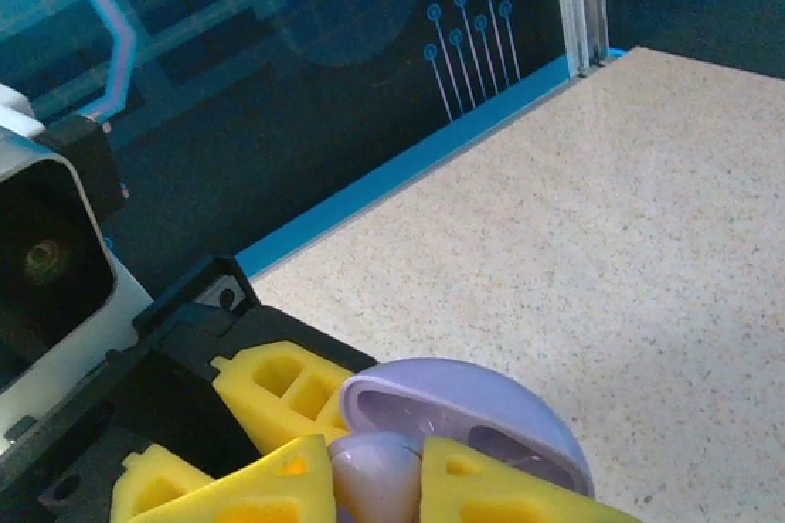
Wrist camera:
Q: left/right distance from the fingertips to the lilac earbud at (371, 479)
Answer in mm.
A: Left: 1 mm
